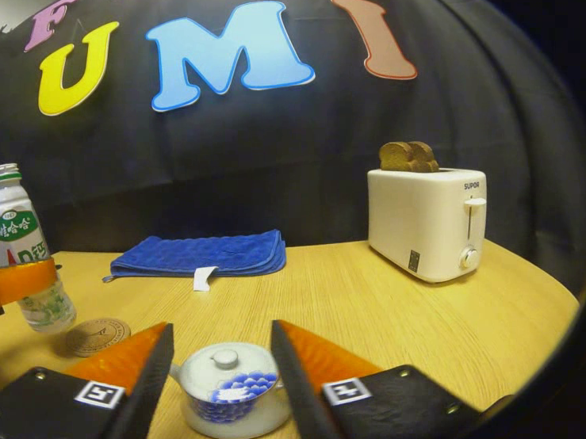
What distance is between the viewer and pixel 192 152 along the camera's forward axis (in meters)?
0.47

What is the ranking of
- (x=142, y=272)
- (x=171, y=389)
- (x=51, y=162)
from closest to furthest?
(x=171, y=389), (x=142, y=272), (x=51, y=162)

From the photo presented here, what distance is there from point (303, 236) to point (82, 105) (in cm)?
65.5

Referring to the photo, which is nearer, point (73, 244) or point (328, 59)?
point (328, 59)

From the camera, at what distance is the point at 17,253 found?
10.6cm

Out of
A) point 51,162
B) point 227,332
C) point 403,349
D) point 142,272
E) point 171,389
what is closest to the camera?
point 171,389

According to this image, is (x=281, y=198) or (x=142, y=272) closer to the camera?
(x=142, y=272)

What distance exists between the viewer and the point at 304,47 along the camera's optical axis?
1.462ft

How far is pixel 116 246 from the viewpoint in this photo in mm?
512

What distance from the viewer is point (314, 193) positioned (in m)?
0.52

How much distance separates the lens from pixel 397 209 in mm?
354

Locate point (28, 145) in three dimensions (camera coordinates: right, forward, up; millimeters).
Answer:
(-740, 393, 263)

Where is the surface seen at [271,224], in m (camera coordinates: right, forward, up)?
(-0.044, 0.529, -0.012)

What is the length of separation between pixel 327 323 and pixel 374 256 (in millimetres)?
216

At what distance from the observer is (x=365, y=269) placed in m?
0.38

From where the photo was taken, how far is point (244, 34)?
42.1 centimetres

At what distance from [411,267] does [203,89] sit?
1.715 ft

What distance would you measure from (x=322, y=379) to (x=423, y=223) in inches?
10.50

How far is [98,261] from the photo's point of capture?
449mm

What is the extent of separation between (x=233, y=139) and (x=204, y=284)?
322 millimetres

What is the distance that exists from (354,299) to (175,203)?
0.42 metres

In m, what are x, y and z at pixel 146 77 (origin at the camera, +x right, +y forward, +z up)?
(-0.300, 0.414, 0.376)

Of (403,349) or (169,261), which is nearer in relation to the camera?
(403,349)
